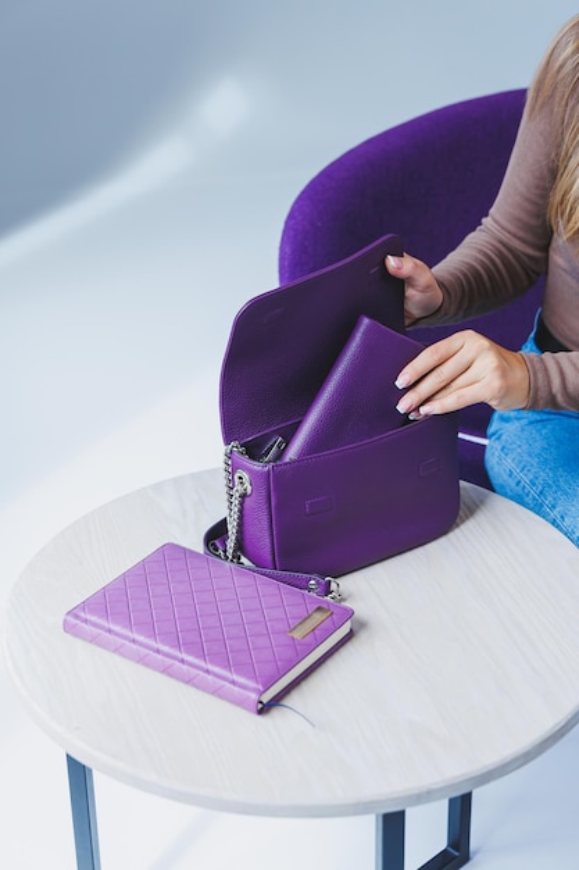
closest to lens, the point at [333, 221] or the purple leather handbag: purple leather handbag
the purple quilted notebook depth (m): 1.64
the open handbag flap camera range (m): 1.72
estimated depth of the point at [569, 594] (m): 1.71
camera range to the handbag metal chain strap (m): 1.71
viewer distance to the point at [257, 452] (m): 1.74
